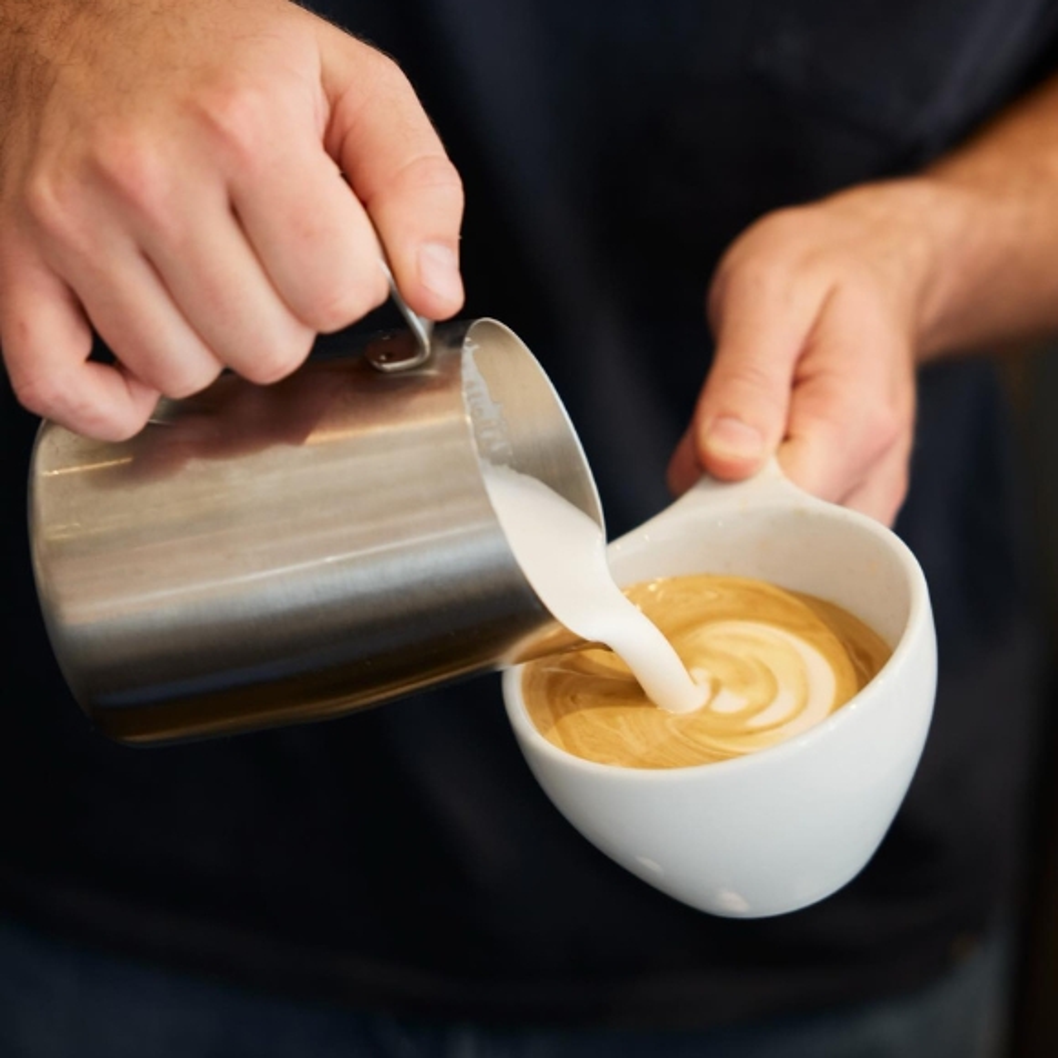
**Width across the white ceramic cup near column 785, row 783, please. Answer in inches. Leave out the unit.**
3.6

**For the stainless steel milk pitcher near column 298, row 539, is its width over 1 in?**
yes

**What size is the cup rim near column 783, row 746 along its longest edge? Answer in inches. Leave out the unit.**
3.4

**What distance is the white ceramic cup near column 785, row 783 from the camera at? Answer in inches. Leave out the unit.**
16.1

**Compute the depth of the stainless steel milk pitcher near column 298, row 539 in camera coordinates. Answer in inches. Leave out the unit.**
16.0

